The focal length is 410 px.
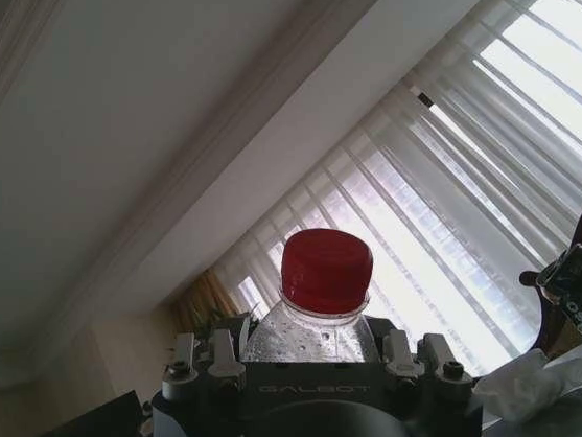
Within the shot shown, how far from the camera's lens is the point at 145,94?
1.87 m

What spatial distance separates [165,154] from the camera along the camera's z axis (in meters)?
2.23

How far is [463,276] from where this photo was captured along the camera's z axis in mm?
2337

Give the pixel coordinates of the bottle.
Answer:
(312,334)

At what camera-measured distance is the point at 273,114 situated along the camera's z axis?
2078 mm

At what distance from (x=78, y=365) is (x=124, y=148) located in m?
1.61

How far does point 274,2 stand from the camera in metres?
1.87

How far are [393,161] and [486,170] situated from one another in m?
0.55

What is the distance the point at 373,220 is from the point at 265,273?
92.0cm

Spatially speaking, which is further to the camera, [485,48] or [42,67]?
[485,48]

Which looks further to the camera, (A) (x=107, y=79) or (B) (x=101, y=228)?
(B) (x=101, y=228)

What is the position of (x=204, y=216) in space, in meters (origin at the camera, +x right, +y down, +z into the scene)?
(-0.527, -0.009, 2.479)

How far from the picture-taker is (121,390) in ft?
8.34

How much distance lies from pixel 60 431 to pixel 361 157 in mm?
2429

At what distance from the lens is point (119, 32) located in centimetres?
158.5

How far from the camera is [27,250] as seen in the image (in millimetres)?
2206

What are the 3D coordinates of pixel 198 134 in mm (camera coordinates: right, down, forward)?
(-510, -460, 2244)
